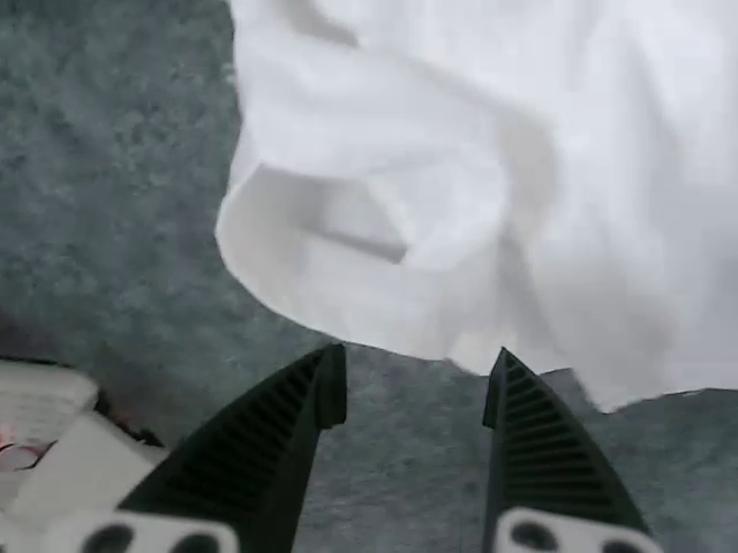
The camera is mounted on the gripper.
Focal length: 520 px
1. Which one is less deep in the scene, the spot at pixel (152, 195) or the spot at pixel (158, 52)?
Pretty sure it's the spot at pixel (158, 52).
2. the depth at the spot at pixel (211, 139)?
About 17 cm from the camera.
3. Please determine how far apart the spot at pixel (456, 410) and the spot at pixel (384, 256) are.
It's about 8 cm.
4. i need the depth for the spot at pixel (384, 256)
Approximately 18 cm.
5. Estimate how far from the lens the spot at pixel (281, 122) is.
The camera is 16 cm from the spot at pixel (281, 122).
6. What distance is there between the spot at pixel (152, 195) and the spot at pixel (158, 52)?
Close to 5 cm.
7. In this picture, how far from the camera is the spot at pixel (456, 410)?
The depth is 21 cm.
